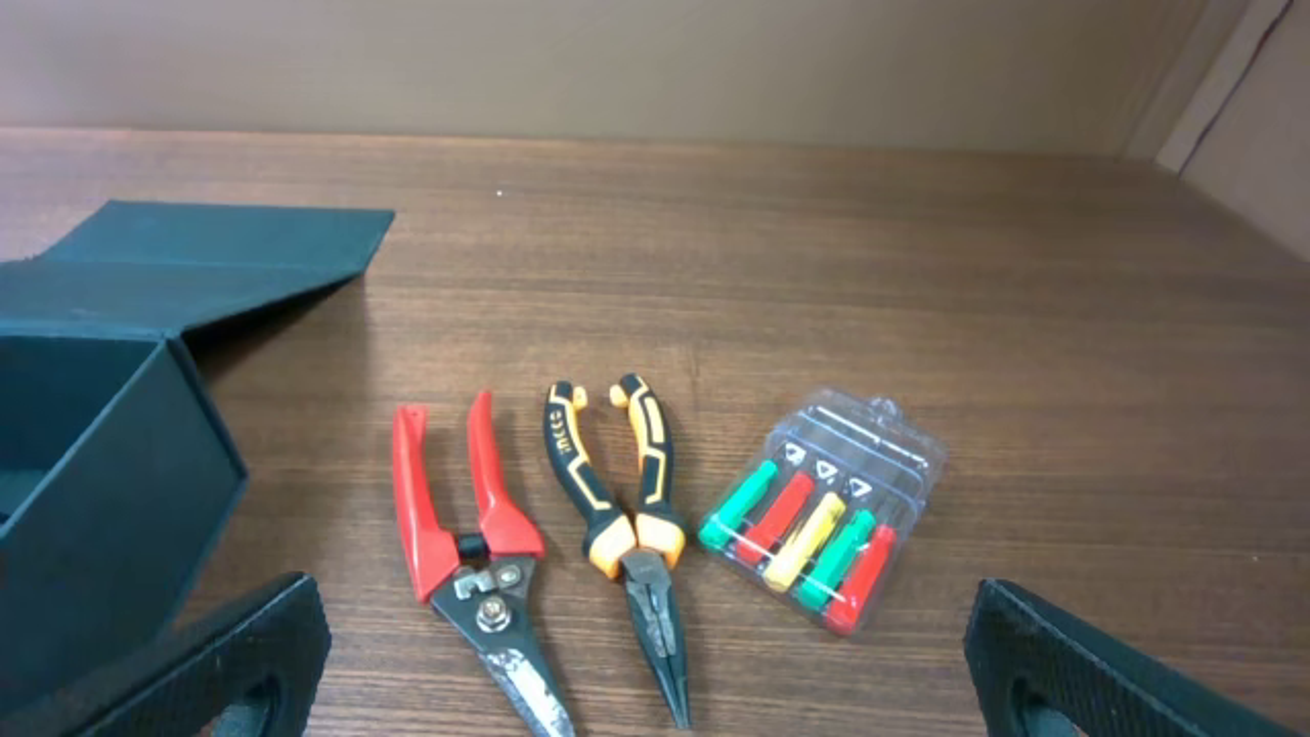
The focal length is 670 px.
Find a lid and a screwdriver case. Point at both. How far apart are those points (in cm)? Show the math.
Lid: pixel (160, 267), depth ≈ 40.7 cm
Screwdriver case: pixel (811, 521), depth ≈ 27.8 cm
Difference in the image plane ≈ 39.1 cm
Depth difference = 40.7 - 27.8 = 12.9 cm
Straight-line distance = √(difference in the image plane² + depth difference²) = √(39.1² + 12.9²) = 41.2 cm
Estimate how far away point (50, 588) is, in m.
0.188
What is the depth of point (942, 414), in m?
0.349
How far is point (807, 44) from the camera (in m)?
0.542
